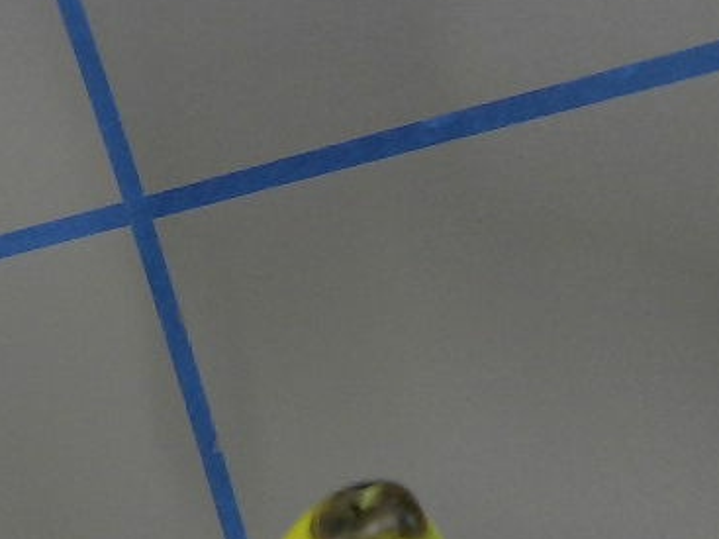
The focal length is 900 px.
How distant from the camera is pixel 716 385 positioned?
1.133 feet

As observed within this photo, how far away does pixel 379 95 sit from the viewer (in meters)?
0.356

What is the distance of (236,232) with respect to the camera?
1.269ft

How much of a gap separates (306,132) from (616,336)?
0.143 meters

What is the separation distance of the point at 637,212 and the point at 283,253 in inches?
5.55

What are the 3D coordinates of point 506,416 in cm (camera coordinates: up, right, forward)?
(-5.8, 5.8, 37.0)

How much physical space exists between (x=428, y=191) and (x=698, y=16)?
114mm

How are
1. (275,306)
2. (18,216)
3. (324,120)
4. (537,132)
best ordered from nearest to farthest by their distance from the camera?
(537,132) → (324,120) → (275,306) → (18,216)

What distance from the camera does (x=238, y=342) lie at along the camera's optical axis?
1.305 ft

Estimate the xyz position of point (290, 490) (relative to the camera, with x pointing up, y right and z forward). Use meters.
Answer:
(-0.097, -0.031, 0.406)

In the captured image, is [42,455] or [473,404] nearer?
[473,404]

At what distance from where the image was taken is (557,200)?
34.6cm

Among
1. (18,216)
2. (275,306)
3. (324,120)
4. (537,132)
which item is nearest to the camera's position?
(537,132)

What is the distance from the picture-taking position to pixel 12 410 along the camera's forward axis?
0.441m

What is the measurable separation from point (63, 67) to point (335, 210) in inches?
5.58

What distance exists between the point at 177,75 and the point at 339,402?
0.156m

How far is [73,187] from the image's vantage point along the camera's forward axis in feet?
1.327

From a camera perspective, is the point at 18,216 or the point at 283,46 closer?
the point at 283,46

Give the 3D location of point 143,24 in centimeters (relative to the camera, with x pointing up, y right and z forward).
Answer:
(10.6, -9.3, 37.8)

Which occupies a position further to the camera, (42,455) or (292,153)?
(42,455)

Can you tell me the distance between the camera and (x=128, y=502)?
43.3 centimetres

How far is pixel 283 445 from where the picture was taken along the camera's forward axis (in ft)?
1.320

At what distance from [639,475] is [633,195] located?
0.353 feet
